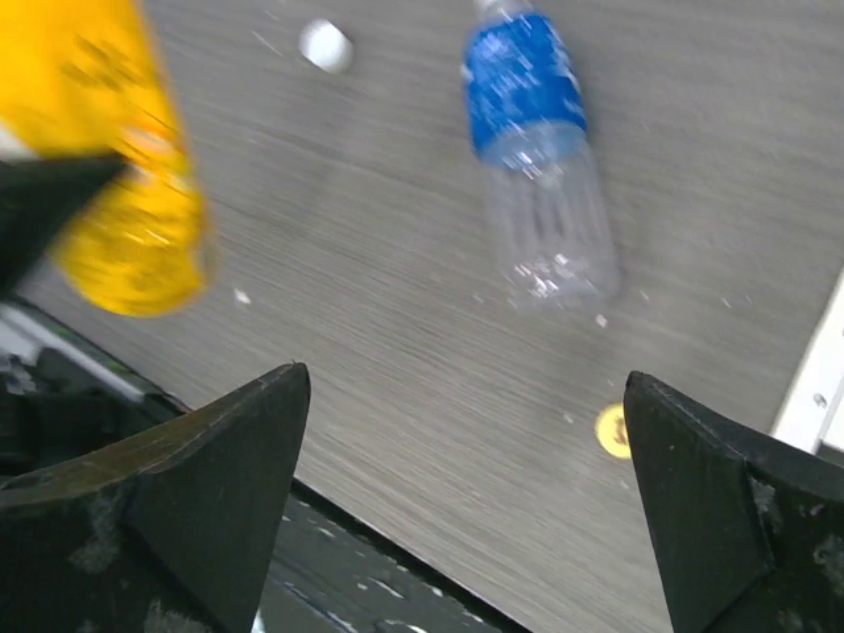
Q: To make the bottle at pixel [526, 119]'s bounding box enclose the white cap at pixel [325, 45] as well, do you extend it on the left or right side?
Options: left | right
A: left
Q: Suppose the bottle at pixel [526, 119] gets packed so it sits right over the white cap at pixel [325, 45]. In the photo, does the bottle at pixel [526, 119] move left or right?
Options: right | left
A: left
